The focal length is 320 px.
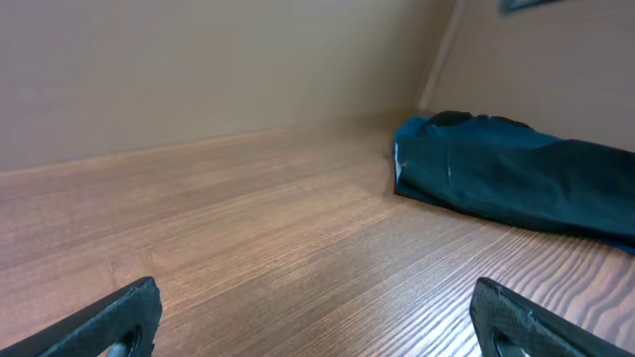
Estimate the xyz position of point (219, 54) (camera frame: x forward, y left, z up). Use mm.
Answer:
(585, 180, 229)

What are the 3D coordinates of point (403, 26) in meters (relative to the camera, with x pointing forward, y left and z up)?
(0.849, -0.225, 0.406)

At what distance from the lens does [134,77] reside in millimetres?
516

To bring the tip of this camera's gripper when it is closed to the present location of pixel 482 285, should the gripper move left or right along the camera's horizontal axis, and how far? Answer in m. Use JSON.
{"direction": "right", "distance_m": 0.048}

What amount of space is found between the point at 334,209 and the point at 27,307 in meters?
0.346

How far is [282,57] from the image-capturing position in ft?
2.197

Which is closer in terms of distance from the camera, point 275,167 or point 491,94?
point 275,167

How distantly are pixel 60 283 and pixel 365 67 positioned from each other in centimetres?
75.6

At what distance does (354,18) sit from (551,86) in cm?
49.7

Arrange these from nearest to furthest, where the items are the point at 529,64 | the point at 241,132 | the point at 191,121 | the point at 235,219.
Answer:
the point at 235,219 → the point at 191,121 → the point at 241,132 → the point at 529,64

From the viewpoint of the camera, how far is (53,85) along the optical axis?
1.498ft

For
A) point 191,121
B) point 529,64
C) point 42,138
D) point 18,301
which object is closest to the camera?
point 18,301

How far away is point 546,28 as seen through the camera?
746mm

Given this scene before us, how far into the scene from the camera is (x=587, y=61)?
69.9 centimetres

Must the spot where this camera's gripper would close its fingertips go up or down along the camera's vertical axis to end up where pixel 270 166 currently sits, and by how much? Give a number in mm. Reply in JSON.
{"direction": "up", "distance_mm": 57}

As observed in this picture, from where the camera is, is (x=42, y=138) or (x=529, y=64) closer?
(x=42, y=138)

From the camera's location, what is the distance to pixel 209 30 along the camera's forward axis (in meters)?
0.556

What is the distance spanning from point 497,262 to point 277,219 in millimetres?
289

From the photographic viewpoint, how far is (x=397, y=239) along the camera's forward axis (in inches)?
16.73

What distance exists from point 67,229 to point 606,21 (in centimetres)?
101.7

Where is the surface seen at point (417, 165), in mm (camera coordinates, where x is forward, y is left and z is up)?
(518, -159, 23)

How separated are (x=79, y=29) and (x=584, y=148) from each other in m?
0.875

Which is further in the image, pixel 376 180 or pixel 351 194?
pixel 376 180

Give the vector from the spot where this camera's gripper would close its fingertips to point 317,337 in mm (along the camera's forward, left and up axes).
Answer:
(190, -1, -107)

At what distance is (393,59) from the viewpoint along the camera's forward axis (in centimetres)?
88.6

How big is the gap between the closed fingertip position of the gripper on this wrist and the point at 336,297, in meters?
0.249

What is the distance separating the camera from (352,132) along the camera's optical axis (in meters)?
0.774
